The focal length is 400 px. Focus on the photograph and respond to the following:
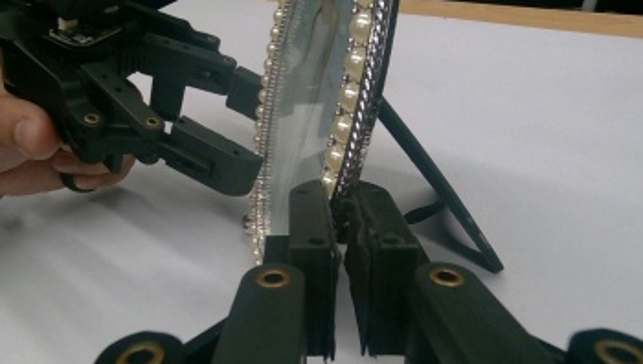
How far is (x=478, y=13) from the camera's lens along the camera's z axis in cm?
44.6

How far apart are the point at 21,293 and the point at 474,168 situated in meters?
0.275

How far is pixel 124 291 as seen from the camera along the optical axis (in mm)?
209

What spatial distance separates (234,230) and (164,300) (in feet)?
0.178

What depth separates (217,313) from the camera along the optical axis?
193mm

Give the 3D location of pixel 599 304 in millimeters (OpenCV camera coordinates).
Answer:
(122, 54, 179)

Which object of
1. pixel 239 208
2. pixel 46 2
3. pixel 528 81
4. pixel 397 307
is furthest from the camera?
pixel 528 81

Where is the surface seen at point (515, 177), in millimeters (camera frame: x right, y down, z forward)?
(115, -3, 242)

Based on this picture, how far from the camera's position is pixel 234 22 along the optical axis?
0.481 meters

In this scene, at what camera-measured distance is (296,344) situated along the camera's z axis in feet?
0.179

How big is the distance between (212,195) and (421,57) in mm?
227

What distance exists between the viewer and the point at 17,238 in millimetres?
248

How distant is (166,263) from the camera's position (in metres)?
0.220

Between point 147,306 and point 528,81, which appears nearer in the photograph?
point 147,306

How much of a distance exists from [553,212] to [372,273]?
182 millimetres

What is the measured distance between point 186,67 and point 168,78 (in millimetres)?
13

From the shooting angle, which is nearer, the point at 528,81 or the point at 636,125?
the point at 636,125

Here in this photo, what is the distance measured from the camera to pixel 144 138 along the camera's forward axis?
0.571 feet

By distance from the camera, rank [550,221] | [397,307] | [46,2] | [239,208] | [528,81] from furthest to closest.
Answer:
[528,81], [239,208], [550,221], [46,2], [397,307]

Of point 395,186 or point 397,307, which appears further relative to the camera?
point 395,186

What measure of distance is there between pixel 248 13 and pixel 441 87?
291mm

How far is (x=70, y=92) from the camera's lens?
0.174 meters

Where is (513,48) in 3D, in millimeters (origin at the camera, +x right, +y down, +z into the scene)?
(168, -117, 358)
